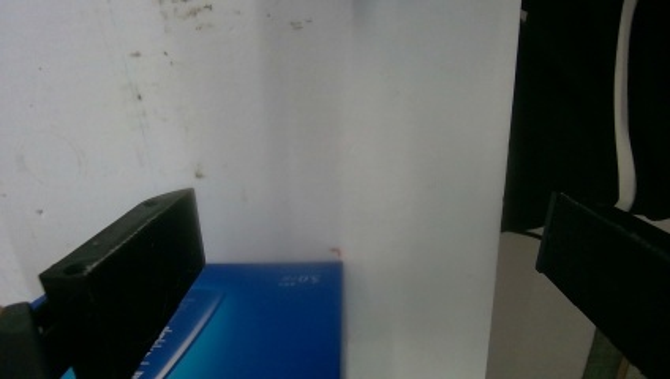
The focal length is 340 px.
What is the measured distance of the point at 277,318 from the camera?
9.47 inches

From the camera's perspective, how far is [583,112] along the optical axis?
34.9 cm

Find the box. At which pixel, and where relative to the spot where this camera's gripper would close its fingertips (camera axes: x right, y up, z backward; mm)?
(261, 316), offset (-62, -82, -129)

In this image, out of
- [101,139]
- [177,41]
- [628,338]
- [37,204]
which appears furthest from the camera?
[37,204]

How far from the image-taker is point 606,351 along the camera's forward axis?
113.5 cm

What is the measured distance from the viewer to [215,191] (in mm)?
294

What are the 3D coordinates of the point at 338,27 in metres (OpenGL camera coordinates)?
(0.003, 0.119, -0.251)

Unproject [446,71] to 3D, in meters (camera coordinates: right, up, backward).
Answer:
(0.084, 0.090, -0.259)

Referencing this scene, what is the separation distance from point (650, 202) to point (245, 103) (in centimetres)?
43.1

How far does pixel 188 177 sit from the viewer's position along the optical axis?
29.1 centimetres

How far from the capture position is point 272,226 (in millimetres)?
303

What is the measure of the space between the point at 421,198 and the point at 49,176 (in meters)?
0.32

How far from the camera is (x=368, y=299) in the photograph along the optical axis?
12.83 inches

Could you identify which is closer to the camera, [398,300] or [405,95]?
[405,95]

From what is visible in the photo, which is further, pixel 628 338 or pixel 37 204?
pixel 37 204

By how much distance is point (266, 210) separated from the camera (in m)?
0.30

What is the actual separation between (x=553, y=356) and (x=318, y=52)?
4.422ft

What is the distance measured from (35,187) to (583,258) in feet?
1.28
